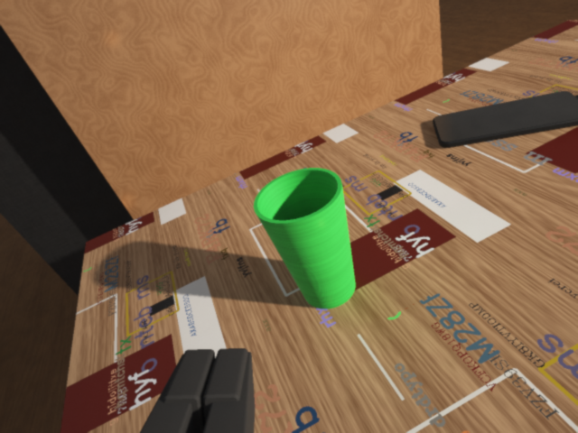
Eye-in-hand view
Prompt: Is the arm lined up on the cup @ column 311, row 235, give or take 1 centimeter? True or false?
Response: False

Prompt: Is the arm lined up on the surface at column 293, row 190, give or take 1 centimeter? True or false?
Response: False

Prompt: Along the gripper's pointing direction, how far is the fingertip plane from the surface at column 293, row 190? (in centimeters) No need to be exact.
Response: Roughly 21 centimeters.

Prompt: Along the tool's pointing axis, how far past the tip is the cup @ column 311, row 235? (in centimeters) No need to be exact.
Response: Close to 16 centimeters.

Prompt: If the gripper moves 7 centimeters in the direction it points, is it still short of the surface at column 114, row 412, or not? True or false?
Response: True

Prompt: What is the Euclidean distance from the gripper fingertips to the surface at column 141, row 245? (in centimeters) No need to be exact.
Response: roughly 41 centimeters

